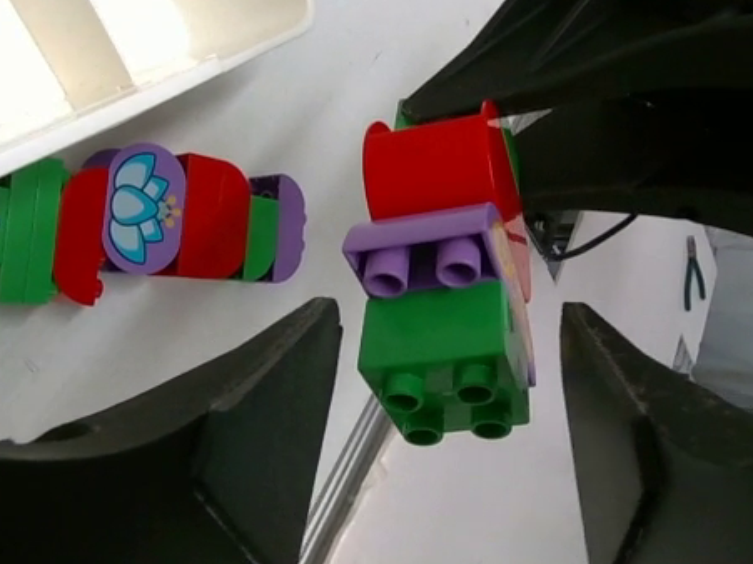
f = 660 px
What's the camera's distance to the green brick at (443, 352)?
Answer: I'd say 0.133 metres.
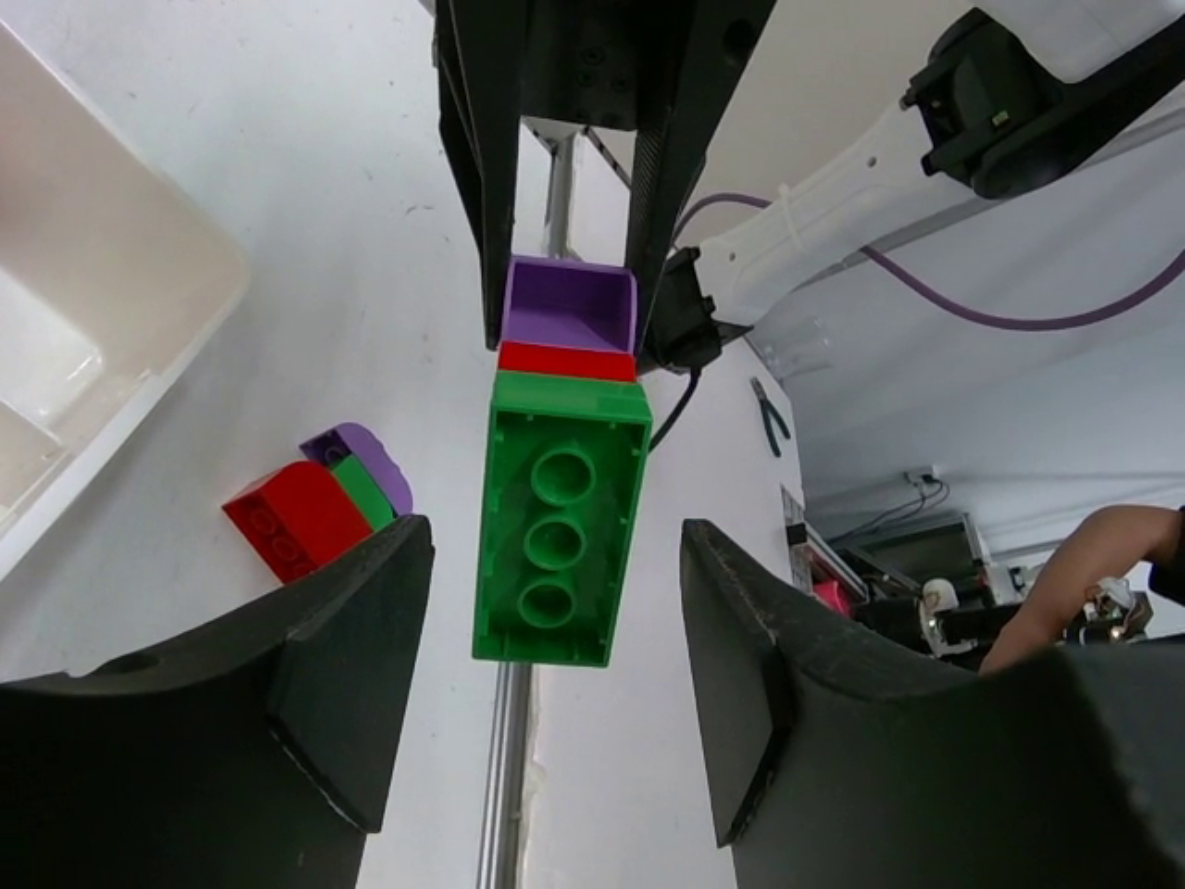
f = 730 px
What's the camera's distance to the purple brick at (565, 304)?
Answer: I'd say 0.187 metres.
